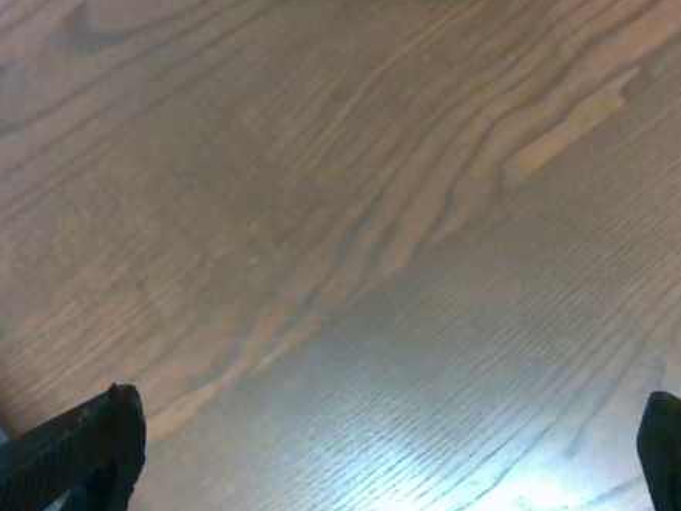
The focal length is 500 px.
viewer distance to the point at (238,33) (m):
0.360
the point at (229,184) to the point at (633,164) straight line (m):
0.285
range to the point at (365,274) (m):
0.356
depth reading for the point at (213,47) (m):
0.362
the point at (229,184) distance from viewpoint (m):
0.366
